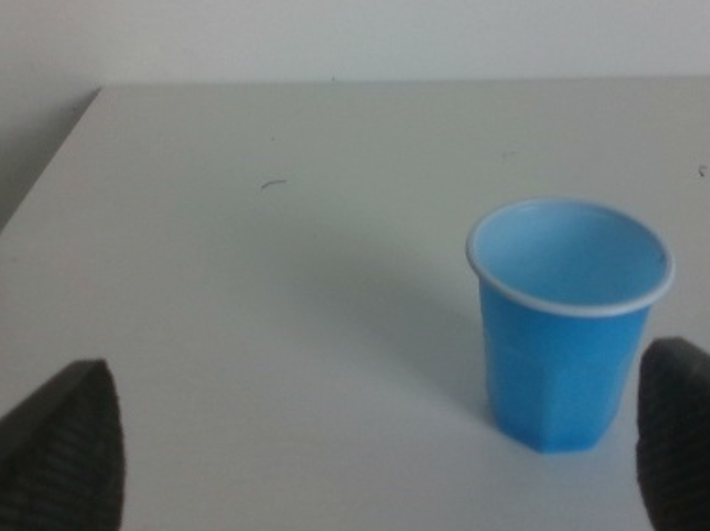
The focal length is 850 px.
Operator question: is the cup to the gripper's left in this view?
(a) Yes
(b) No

b

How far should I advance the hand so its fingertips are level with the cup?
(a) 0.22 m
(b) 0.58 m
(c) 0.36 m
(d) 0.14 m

a

